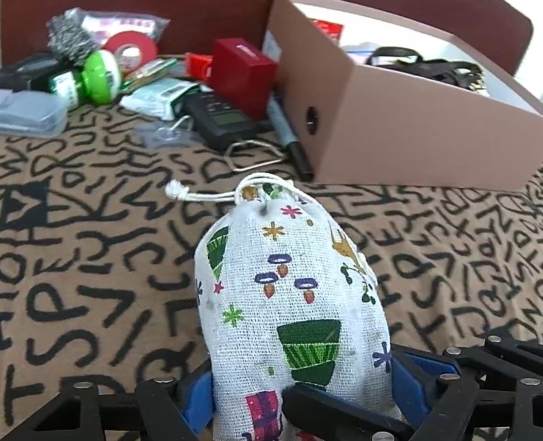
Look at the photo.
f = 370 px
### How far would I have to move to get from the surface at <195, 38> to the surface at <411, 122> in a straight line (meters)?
0.315

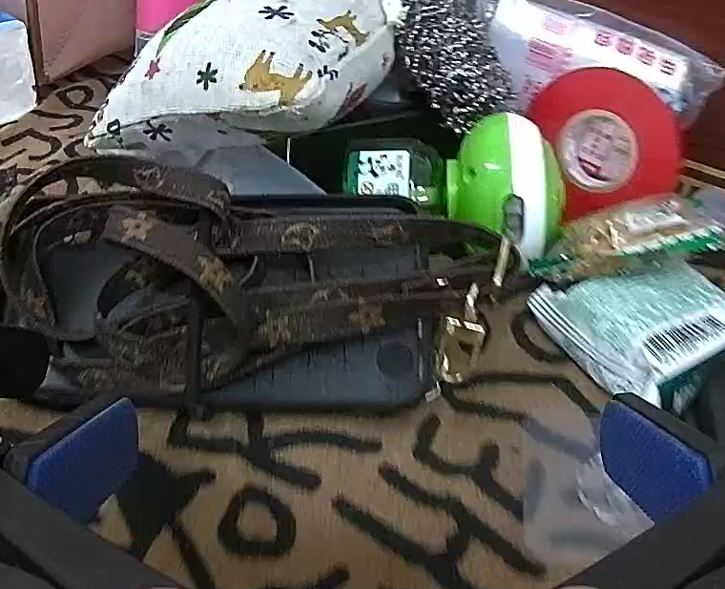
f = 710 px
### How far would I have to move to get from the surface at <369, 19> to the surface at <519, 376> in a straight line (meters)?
0.143

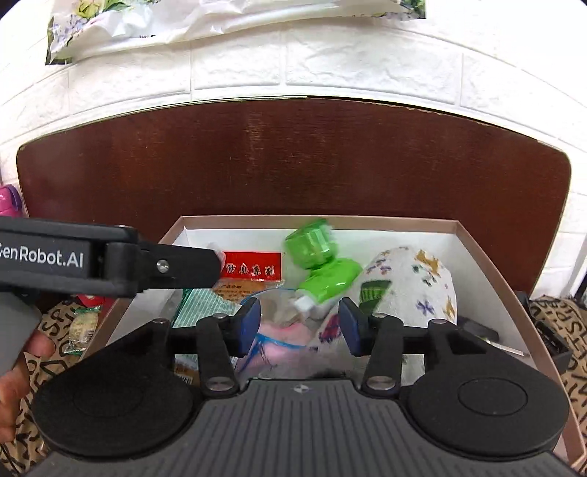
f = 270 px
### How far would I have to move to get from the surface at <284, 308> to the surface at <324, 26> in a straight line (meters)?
0.274

